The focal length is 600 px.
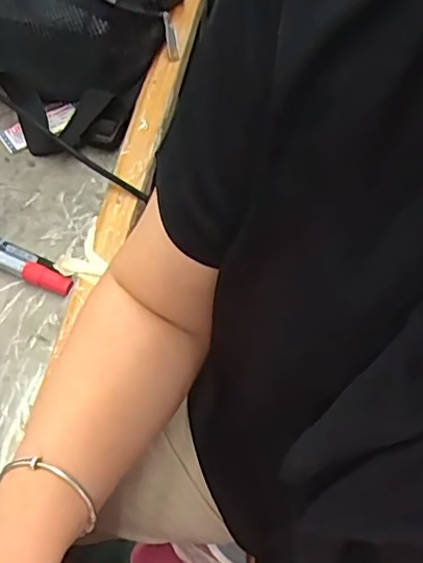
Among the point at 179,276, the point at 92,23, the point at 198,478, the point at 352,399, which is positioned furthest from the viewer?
the point at 92,23

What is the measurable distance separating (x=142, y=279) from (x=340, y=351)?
133 millimetres

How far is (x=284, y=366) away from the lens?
29.0 cm

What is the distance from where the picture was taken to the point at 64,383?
1.144 ft

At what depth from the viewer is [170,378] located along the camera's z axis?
0.363 meters

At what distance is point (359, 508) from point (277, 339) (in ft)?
0.294

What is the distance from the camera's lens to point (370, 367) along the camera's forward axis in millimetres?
245

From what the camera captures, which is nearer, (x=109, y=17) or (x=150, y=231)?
(x=150, y=231)

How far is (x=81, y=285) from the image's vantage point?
457 millimetres

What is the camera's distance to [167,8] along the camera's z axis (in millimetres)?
599

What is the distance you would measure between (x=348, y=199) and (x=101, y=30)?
393mm

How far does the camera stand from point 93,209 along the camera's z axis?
52.6cm

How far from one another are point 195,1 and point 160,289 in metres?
0.407

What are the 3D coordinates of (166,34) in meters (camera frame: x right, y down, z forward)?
(-0.045, -0.235, 0.596)

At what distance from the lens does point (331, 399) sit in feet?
0.875

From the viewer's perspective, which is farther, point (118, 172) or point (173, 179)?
point (118, 172)

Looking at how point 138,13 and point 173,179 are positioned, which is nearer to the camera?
point 173,179

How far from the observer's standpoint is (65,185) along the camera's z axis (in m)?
0.530

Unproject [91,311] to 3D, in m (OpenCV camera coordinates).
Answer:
(-0.076, 0.020, 0.370)

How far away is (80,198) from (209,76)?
0.287 meters

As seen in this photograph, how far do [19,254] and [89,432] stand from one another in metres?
0.207

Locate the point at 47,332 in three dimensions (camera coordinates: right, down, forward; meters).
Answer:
(-0.130, 0.041, 0.460)

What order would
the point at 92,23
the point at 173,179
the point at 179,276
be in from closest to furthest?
the point at 173,179
the point at 179,276
the point at 92,23
